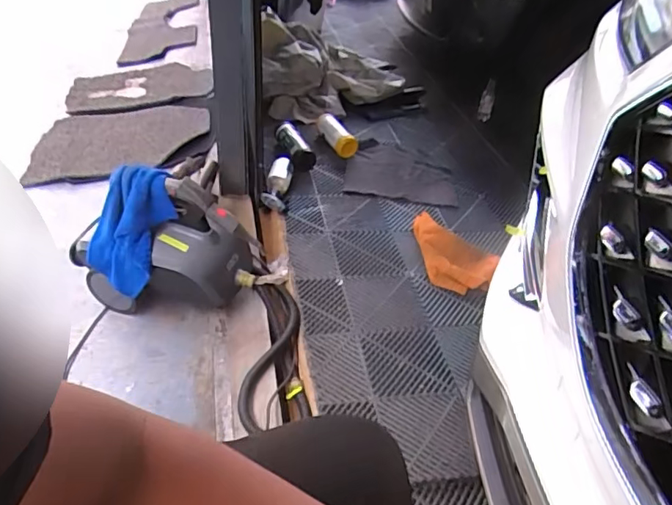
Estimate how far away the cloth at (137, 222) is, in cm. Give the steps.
Opposite edges: (155, 168), (116, 289)
Actual size ~ 28.4 cm
Size in pixels = sqrt((155 - 116)**2 + (289 - 168)**2) = 127 px
Focal length ~ 530 px
Distance from the camera = focal length * actual size / size in pixels = 530 * 28.4 / 127 = 118.5 cm
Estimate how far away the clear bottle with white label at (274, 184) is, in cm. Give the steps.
Opposite edges: (282, 156), (272, 210)
Actual size ~ 17.0 cm
Size in pixels = sqrt((282 - 272)**2 + (210 - 156)**2) = 55 px
Distance from the camera = focal length * actual size / size in pixels = 530 * 17.0 / 55 = 163.8 cm
